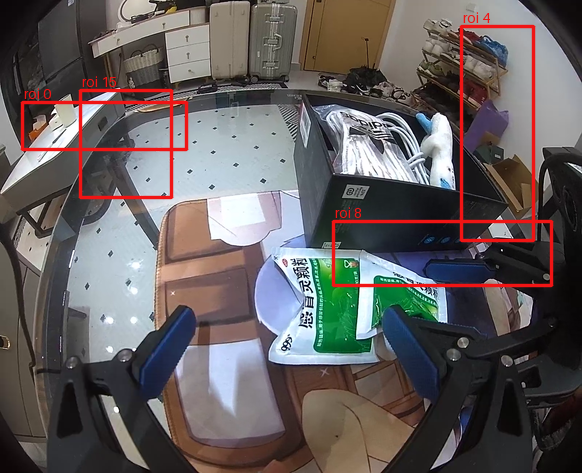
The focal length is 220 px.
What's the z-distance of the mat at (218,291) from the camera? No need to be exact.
14 cm.

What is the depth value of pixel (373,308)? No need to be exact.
13 cm.

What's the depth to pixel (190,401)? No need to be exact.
10 cm.

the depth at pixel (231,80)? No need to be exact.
141 cm.

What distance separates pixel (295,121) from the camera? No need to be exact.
109 cm.

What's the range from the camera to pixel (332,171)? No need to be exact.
10 cm.

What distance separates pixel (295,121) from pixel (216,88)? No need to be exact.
82 cm.

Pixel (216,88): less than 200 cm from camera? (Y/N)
Y.

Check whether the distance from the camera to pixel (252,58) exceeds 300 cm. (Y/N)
N.

